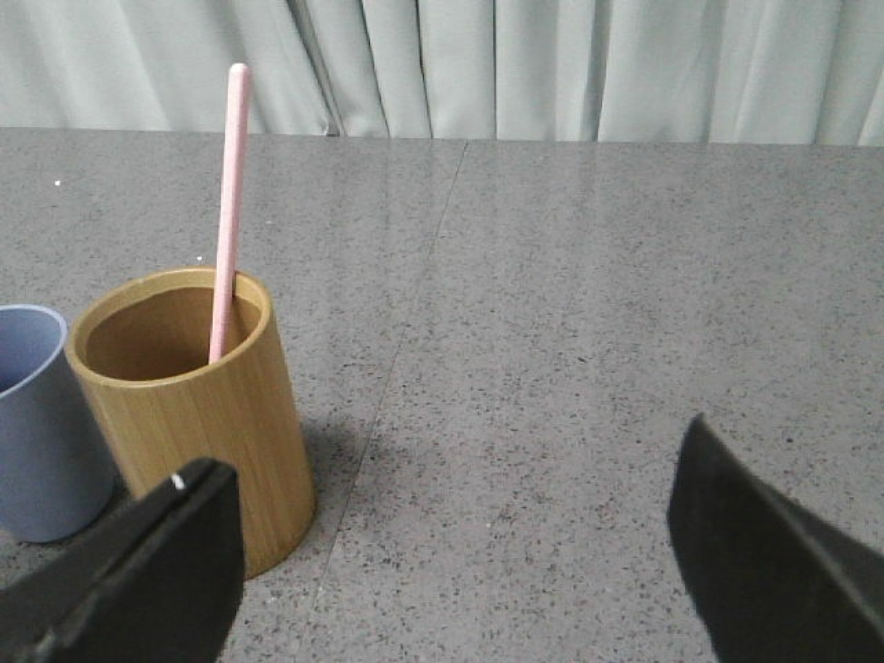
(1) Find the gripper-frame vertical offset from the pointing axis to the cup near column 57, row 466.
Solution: 4 in down
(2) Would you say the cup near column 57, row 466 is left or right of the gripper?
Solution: left
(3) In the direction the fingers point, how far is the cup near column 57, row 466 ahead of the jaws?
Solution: about 7 in
